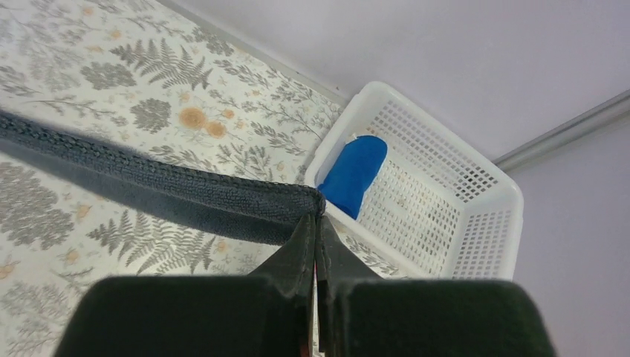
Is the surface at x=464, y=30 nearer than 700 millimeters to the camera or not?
Yes.
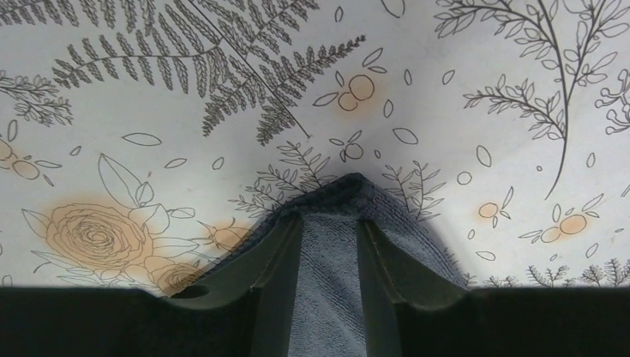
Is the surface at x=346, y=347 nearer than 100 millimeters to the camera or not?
No.
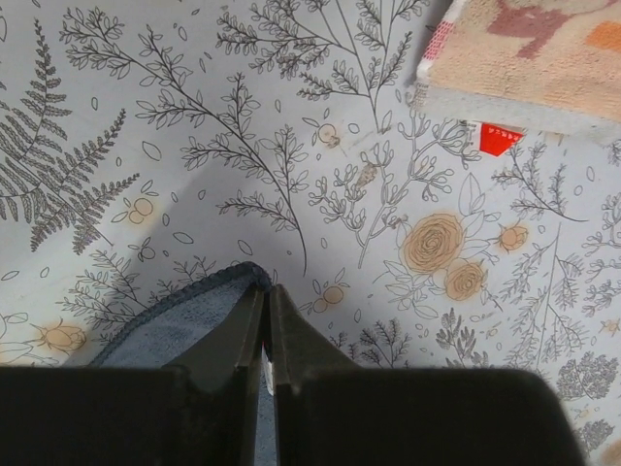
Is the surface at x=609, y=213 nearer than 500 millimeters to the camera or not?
Yes.
